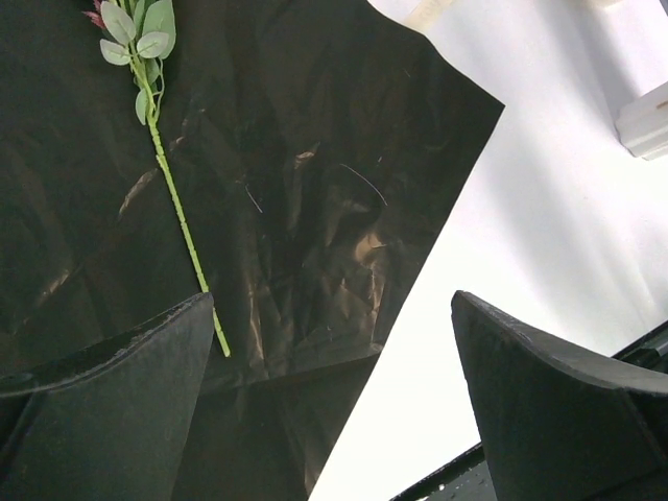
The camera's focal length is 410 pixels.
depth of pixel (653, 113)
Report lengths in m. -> 0.472 m.
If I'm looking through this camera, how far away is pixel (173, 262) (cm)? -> 35.4 cm.
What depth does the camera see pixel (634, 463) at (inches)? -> 2.4 in.
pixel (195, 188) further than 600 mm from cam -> No.
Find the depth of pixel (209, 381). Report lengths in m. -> 0.346 m.
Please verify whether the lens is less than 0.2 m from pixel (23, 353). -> No.
